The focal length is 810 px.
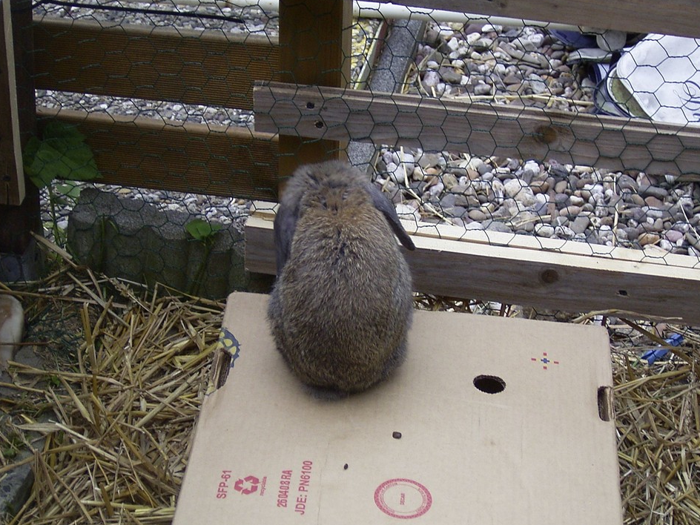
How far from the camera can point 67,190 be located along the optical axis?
12.4 ft

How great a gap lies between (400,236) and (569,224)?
6.19 ft

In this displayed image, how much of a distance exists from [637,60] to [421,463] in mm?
3529

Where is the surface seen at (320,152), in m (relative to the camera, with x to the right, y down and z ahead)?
(-0.12, -0.44, 3.22)

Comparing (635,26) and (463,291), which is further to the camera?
(463,291)

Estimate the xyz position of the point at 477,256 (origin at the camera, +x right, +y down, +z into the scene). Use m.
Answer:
(0.51, -0.02, 3.27)

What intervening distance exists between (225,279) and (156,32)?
1102mm

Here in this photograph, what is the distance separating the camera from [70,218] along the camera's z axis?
3.68 m

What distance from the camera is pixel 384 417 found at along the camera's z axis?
2506 mm

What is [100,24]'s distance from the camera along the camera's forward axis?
3387 mm

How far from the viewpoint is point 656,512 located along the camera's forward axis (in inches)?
113

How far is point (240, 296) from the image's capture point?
2.95 m

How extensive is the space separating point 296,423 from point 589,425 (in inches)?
35.5

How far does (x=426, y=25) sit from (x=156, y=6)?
74.4 inches

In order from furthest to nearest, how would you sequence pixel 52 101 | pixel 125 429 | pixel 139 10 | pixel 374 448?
pixel 52 101 > pixel 139 10 > pixel 125 429 > pixel 374 448

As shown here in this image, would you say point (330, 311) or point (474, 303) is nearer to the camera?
point (330, 311)

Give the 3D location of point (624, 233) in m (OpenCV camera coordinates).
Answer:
(1.47, -0.15, 4.34)

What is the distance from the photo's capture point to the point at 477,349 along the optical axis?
2.75 m

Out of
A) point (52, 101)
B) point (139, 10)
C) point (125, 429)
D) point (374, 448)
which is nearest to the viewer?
point (374, 448)

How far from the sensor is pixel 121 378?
10.8ft

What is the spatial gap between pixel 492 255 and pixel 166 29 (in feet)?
5.41

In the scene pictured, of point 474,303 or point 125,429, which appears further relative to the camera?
point 474,303

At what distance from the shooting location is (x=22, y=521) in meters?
2.84
